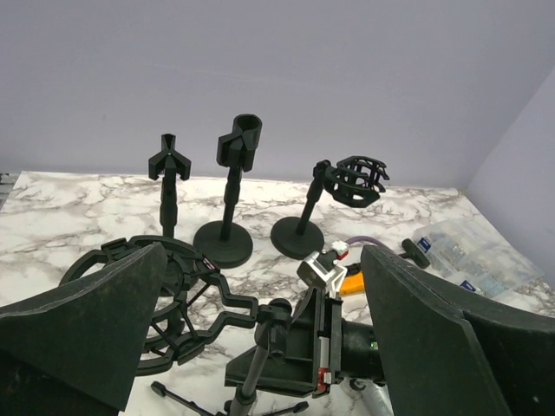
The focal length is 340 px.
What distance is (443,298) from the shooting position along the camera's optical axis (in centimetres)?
8.6

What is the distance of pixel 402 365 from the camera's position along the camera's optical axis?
10.2 centimetres

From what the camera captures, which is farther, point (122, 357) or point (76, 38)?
point (76, 38)

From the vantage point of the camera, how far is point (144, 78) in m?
0.614

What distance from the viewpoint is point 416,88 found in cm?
75.5

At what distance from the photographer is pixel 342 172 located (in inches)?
21.13

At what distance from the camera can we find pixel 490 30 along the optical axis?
27.57 inches

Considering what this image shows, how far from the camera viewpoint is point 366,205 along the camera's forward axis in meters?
0.539

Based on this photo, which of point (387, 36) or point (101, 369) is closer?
point (101, 369)

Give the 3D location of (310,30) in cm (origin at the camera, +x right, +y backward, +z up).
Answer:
(5.6, -62.2, 33.5)

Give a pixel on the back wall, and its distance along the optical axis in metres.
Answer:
[364, 69], 0.698 metres

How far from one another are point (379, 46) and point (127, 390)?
2.382 feet

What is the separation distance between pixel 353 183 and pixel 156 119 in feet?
1.347

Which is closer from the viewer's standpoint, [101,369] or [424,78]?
[101,369]

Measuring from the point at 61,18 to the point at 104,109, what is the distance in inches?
6.10

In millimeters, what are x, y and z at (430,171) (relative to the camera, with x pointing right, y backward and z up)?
(422, -946, 115)

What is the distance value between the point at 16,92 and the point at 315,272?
599 millimetres

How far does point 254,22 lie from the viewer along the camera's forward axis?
59.2 centimetres
